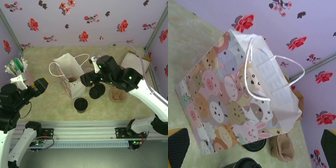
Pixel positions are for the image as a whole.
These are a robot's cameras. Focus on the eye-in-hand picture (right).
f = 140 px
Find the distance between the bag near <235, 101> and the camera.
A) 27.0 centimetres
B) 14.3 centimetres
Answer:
A) 27.0 centimetres
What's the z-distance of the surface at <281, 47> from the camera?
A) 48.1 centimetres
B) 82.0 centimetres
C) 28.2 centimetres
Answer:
B) 82.0 centimetres
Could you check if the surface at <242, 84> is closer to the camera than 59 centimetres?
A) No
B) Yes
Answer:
B) Yes
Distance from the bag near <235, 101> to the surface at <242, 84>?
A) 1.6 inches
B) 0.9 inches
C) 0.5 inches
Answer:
A) 1.6 inches
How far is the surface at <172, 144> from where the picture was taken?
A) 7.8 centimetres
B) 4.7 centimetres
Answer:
A) 7.8 centimetres
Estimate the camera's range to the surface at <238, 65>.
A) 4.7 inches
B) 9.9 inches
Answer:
B) 9.9 inches
